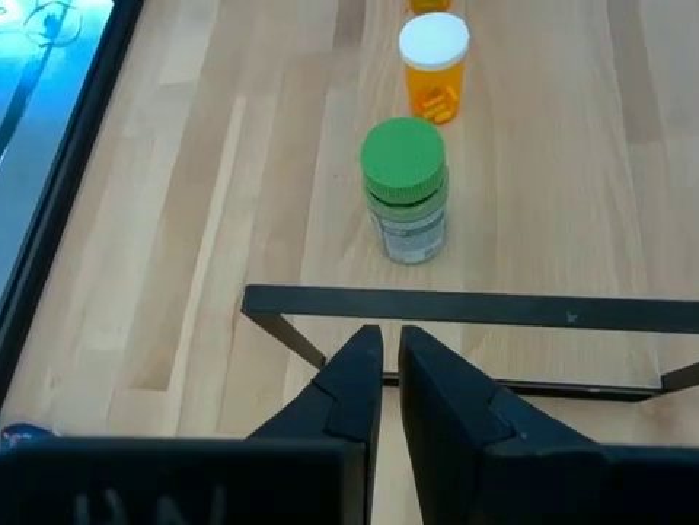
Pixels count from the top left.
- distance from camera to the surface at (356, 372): 78 mm.
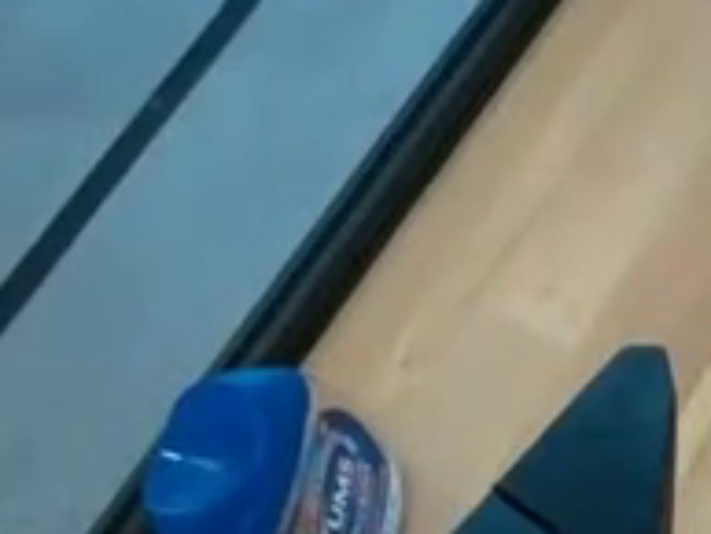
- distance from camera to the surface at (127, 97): 1996 mm.
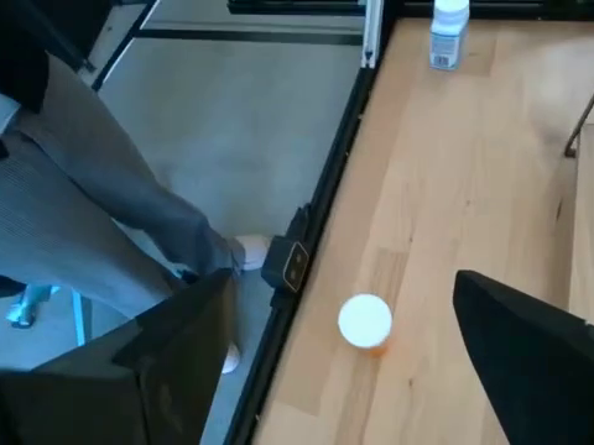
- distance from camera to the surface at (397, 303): 406 mm.
